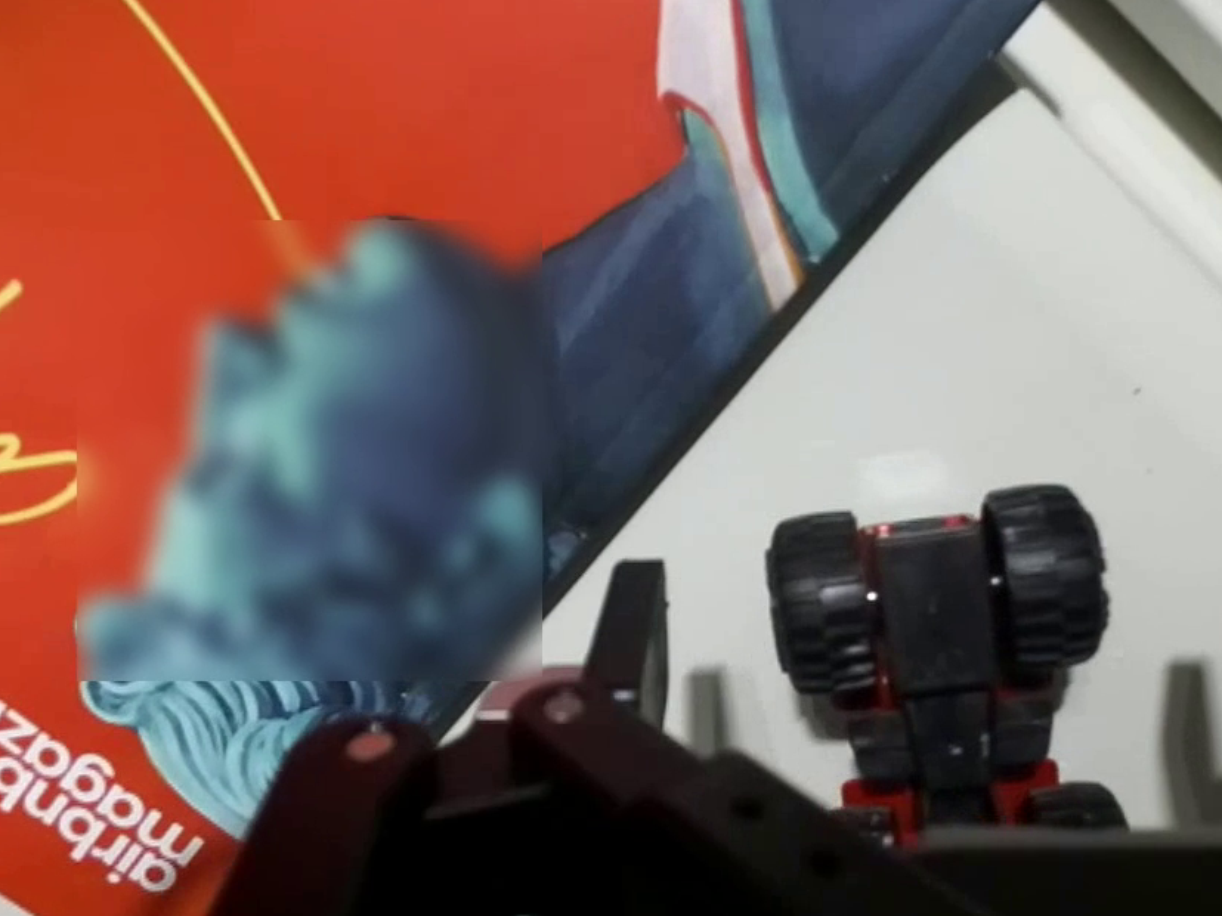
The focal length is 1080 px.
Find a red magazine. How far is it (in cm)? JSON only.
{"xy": [334, 220], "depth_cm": 19.0}
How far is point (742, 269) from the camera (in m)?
0.189
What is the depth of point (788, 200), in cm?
18.6
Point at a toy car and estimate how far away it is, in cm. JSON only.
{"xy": [939, 612], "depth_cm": 17.7}
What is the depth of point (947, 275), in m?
0.199
